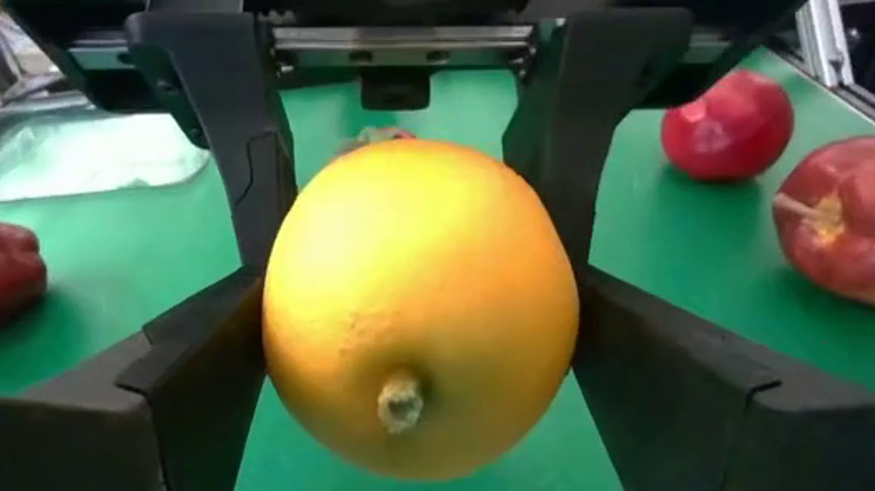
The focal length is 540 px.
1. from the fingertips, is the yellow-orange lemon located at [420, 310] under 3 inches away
yes
